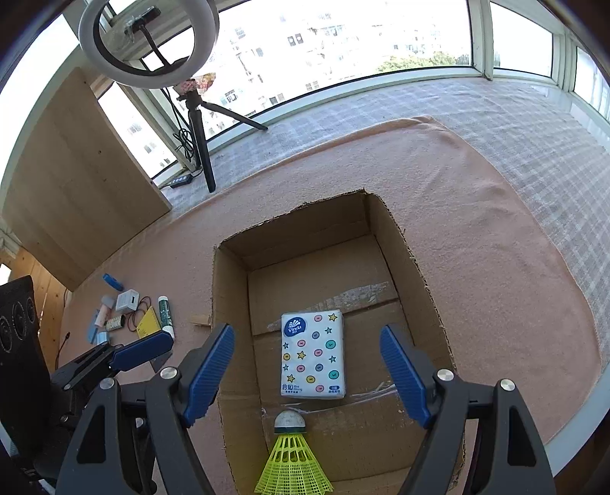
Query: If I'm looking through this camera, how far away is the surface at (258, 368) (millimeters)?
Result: 219
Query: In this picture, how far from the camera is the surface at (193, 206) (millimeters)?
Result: 399
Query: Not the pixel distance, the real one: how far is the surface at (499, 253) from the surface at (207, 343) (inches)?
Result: 11.1
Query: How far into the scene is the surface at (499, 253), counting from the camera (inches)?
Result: 7.7
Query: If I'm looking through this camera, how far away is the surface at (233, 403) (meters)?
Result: 0.167
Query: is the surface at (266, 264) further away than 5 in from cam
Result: Yep.
